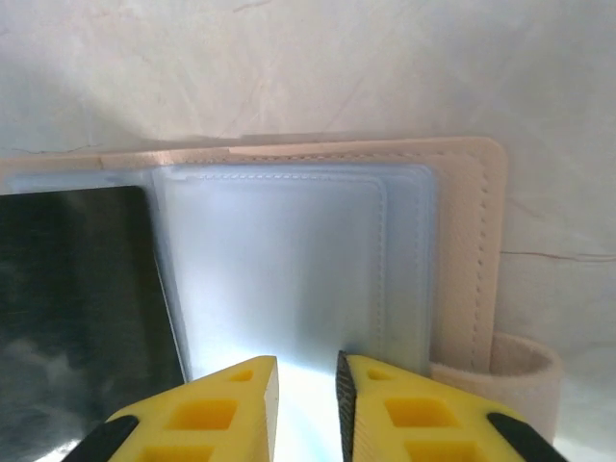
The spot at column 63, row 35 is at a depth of 4.0 inches.
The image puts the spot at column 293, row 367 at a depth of 4.0 inches.
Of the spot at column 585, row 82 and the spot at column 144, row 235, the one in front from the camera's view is the spot at column 585, row 82.
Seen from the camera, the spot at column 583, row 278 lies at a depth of 2.8 inches.
